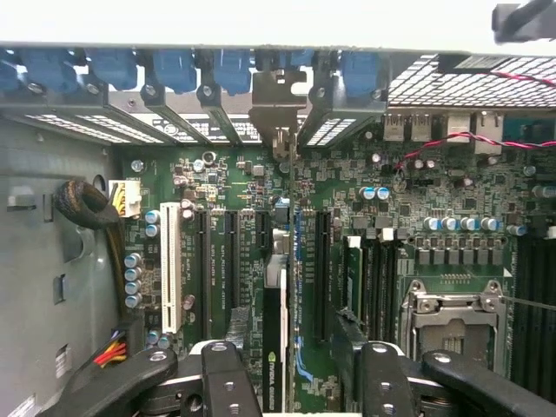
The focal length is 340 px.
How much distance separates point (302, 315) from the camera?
0.239 meters

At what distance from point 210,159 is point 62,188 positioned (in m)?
0.091

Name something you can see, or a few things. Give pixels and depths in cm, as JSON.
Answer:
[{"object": "motherboard", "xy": [348, 191], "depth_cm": 23.5}]

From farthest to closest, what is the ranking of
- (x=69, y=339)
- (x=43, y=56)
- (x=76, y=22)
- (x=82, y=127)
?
1. (x=69, y=339)
2. (x=82, y=127)
3. (x=43, y=56)
4. (x=76, y=22)

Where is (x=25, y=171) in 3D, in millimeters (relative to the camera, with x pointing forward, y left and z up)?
(150, 112, 18)

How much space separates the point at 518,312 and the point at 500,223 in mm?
65

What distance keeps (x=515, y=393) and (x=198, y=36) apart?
11.3cm

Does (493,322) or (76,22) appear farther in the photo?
(493,322)

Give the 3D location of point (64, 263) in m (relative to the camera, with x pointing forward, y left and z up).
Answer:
(0.180, 0.113, -0.027)

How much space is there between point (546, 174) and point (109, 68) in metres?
0.275

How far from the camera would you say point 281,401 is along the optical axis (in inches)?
6.59

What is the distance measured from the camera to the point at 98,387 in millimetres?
81

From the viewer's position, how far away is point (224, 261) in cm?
23.6

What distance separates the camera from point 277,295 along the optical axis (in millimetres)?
160

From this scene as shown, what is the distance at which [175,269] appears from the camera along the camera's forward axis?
0.225 meters

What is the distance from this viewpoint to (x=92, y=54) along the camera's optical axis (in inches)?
4.20

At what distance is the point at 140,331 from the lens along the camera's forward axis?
228 mm

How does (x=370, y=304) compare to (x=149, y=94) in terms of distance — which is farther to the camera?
(x=370, y=304)
